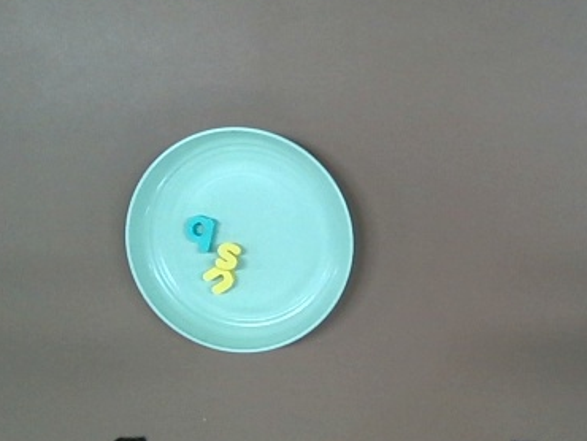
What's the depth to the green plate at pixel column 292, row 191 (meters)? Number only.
0.546
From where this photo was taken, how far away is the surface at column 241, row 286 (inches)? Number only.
22.4
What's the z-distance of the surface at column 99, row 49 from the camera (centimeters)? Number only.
56.2
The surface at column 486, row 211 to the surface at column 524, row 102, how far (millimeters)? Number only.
100
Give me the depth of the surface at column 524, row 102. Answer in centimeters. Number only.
51.0
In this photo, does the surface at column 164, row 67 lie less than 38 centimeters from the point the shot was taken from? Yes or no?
No.
